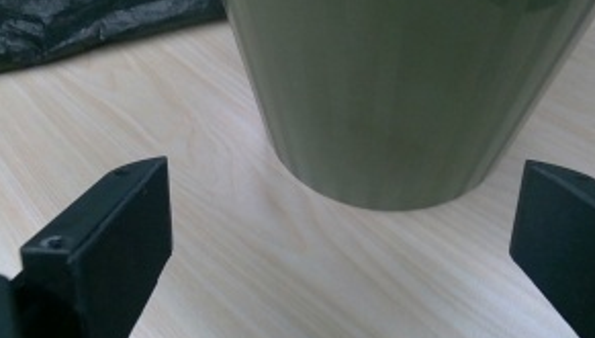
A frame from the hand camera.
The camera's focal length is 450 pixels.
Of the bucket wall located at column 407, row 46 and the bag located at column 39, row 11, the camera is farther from the bag.
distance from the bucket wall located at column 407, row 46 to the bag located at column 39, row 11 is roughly 0.348 meters
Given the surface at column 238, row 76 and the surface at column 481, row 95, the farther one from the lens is the surface at column 238, row 76.
